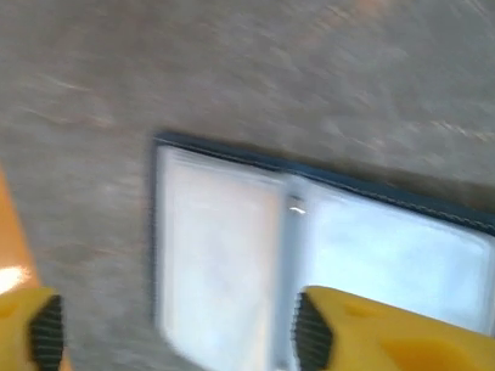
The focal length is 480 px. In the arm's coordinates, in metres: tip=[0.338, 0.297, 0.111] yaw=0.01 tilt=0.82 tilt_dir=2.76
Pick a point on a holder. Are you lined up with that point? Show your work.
Holder: at (392, 254)
Going straight down, the gripper lands at: (364, 205)
Error right in the picture ≈ 0.011 m
Error up in the picture ≈ -0.013 m
Picture right, in the arm's axes = (cos(yaw), sin(yaw)) = (cos(0.01), sin(0.01)) = (1.000, 0.010)
Picture up, in the arm's axes = (-sin(yaw), cos(yaw)) = (-0.010, 1.000)
Move = error right · picture right + error up · picture up = 0.011 · (1.000, 0.010) + (-0.013) · (-0.010, 1.000) = (0.011, -0.013) m
Goal = tip + move = (0.338, 0.297) + (0.011, -0.013) = (0.349, 0.284) m
Length of the move = √(0.011² + (-0.013)²) = 0.017 m
Lined up (within 0.02 m)? 0.017 < 0.02, so yes
